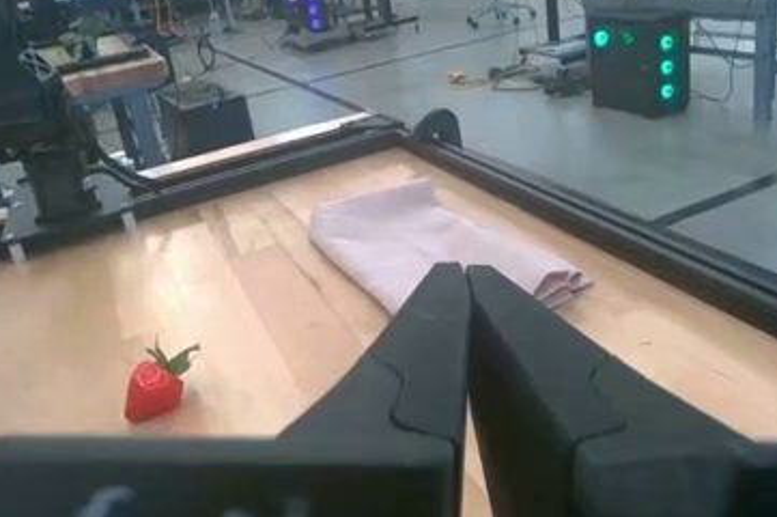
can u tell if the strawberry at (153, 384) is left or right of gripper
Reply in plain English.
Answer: To grasp the strawberry at (153, 384), the jaws have to slide left.
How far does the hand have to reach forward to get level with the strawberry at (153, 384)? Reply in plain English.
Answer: The along-axis distance from the fingertips to the strawberry at (153, 384) works out to 24.6 cm.
